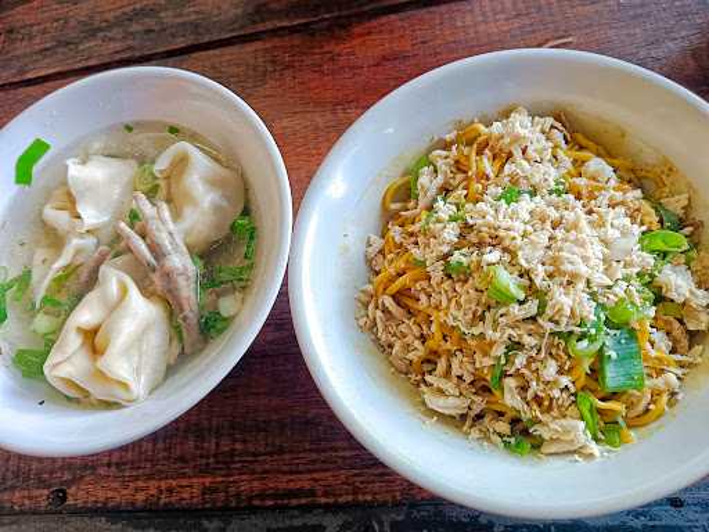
<question>The chopped green onion near (621, 362) length? I need it in inches. Roughly is fine.</question>
<answer>Approximately 1 in</answer>
<question>How far is the white dumpling skin near (112, 344) away from the chopped green onion near (621, 362)? I need it in inches. Roughly is fine.</question>
<answer>Approximately 8 in</answer>
<question>To pick up the white dumpling skin near (112, 344), how wide is it across? I need it in inches. Roughly is fine.</question>
<answer>Approximately 2 in</answer>
